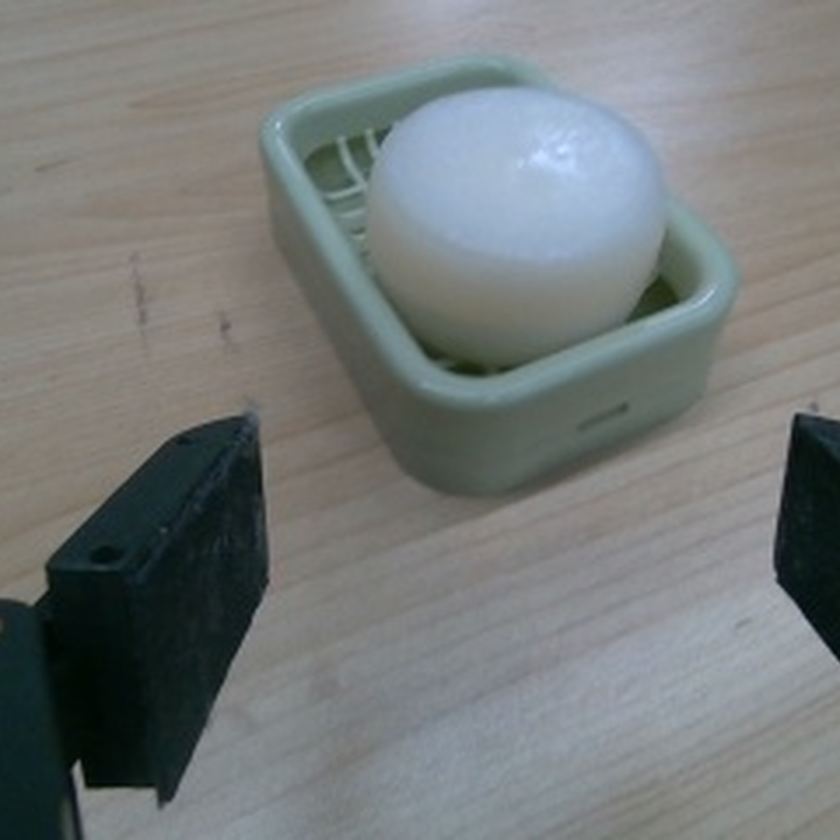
On screen, relative to the pale green slotted soap dish at pixel (484, 428), is the white ball up or down?
=> Up
Based on the image, is the white ball less than 32 mm across? Answer yes or no.
=> No
